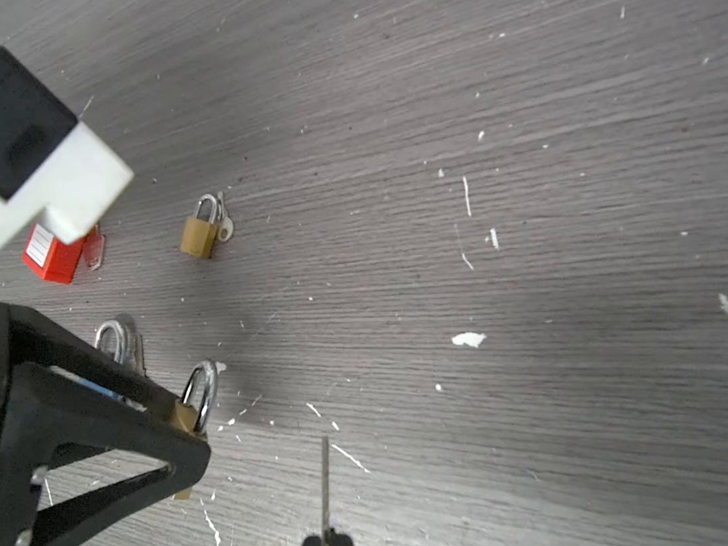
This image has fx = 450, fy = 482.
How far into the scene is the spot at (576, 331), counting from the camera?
The camera is 17.1 centimetres from the spot at (576, 331).
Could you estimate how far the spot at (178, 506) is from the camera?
Estimated at 23.7 centimetres.
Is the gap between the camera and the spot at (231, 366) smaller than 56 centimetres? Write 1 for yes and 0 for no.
1
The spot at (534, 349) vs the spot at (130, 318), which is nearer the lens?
Should be the spot at (534, 349).
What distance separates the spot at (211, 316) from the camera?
25.0 centimetres.
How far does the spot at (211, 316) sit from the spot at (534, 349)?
Estimated: 16.9 centimetres.
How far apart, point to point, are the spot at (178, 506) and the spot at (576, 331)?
~21.8 centimetres
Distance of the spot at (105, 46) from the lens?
I'd estimate 34.4 centimetres.
